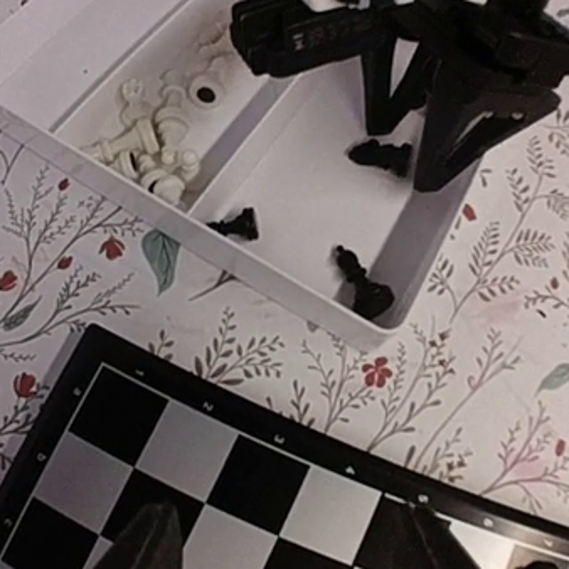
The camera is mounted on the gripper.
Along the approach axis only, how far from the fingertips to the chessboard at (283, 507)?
Estimated 8.2 centimeters.
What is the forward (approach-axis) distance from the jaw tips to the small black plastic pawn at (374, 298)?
15.6 centimeters or so.
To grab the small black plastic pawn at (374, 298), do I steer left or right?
From what I can see, right.
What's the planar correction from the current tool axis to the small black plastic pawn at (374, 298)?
It's 3.9 centimeters right and 4.6 centimeters down in the gripper's frame.
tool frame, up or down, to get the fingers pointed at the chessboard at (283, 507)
To aim directly at the chessboard at (283, 507), the end effector must shift, in its own frame, down.
